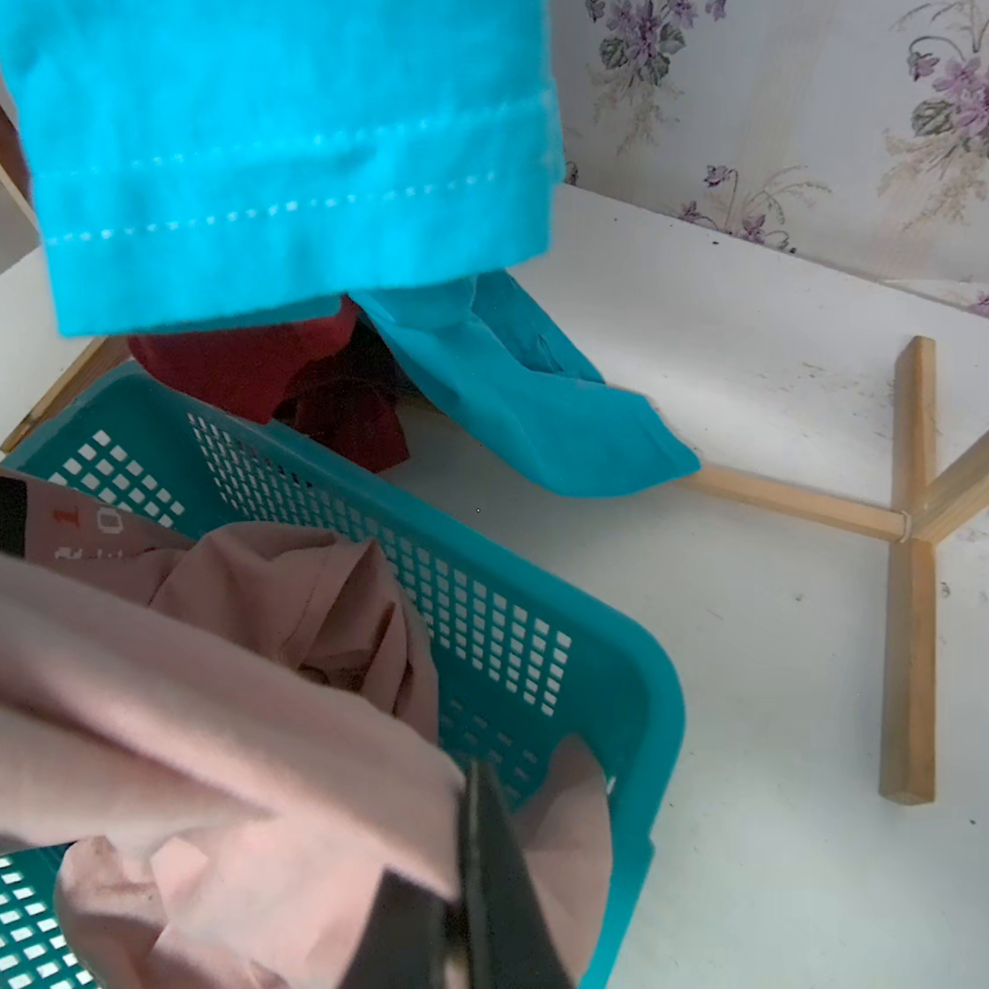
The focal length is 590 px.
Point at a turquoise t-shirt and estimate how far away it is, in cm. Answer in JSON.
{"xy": [288, 97], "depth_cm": 6.6}
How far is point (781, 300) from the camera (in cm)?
45.4
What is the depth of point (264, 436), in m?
0.306
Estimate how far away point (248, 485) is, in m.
0.356
